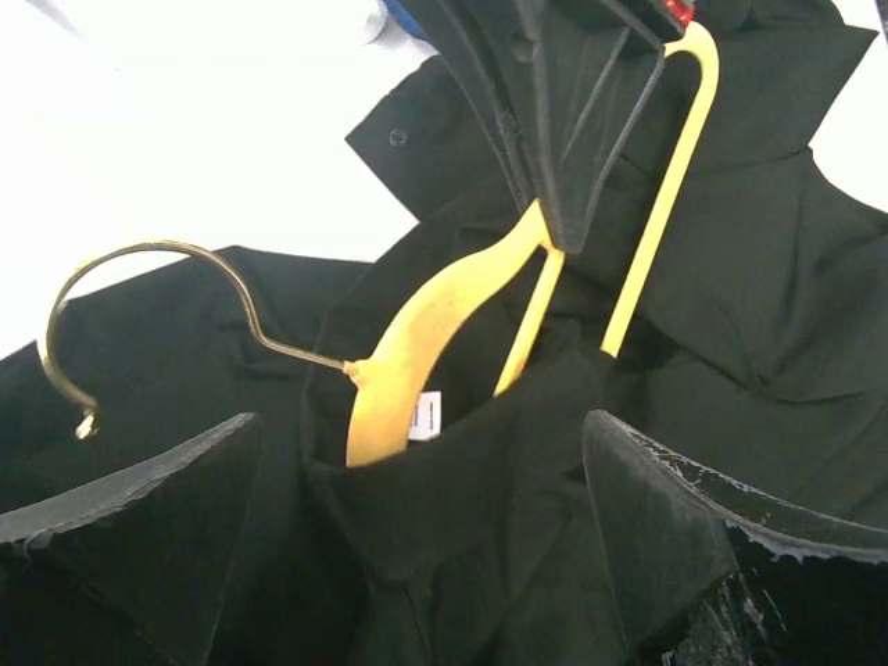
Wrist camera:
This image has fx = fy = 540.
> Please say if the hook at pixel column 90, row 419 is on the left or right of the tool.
Left.
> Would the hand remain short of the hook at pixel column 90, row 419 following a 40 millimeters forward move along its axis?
Yep.
